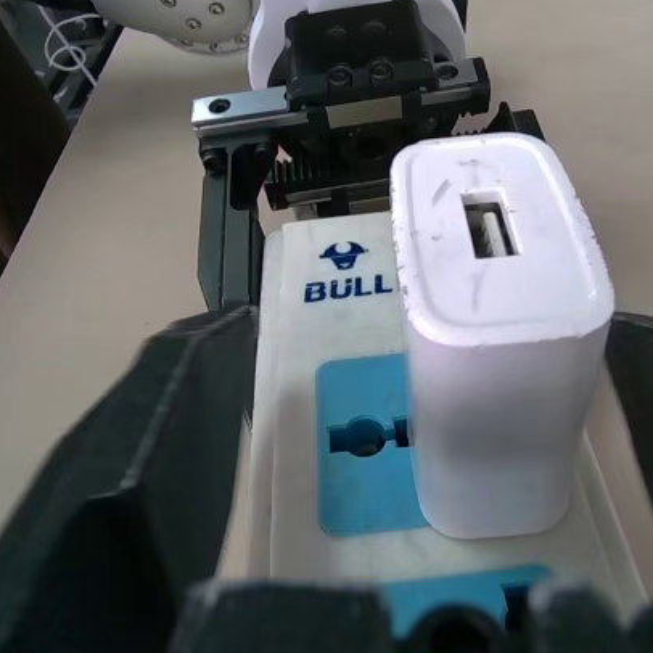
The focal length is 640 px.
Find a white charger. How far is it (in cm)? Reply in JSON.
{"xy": [497, 314], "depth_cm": 7.6}
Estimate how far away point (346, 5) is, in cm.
16.4
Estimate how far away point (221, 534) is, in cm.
8.4
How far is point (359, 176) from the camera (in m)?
0.177
